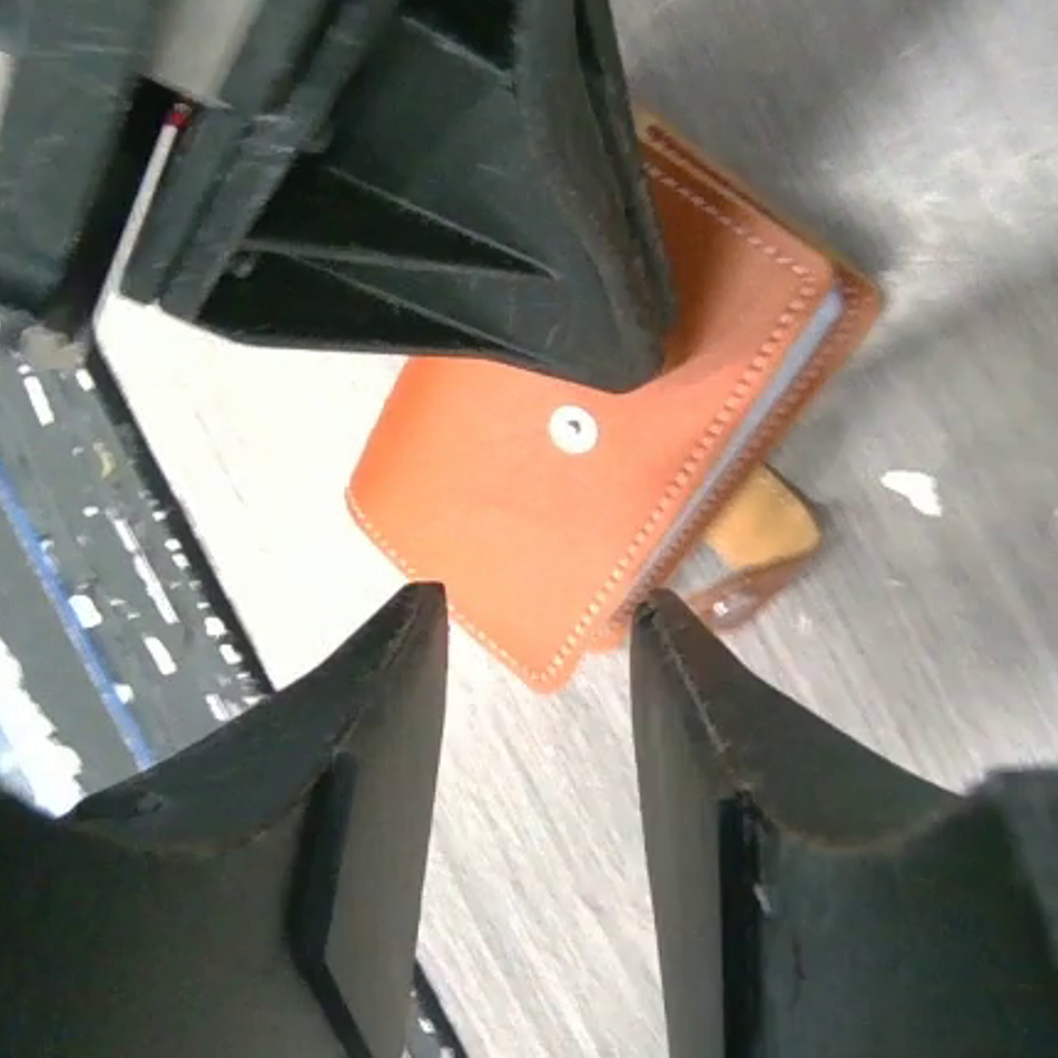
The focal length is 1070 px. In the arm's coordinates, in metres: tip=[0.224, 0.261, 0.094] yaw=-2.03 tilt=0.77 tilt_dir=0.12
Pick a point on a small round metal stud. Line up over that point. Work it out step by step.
Small round metal stud: at (574, 429)
Spot straight below the gripper: (670, 516)
Offset right in the image ≈ -0.021 m
Offset up in the image ≈ 0.014 m
Image right, in the arm's axes = (cos(yaw), sin(yaw)) = (cos(-2.03), sin(-2.03)) = (-0.443, -0.896)
Image up, in the arm's axes = (-sin(yaw), cos(yaw)) = (0.896, -0.443)
Move = offset right × image right + offset up × image up = -0.021 × (-0.443, -0.896) + 0.014 × (0.896, -0.443) = (0.022, 0.013) m
Goal = tip + move = (0.224, 0.261) + (0.022, 0.013) = (0.246, 0.274) m
Length of the move = √(0.022² + 0.013²) = 0.026 m
Lined up already (within 0.02 m)? 0.026 ≥ 0.02, so no
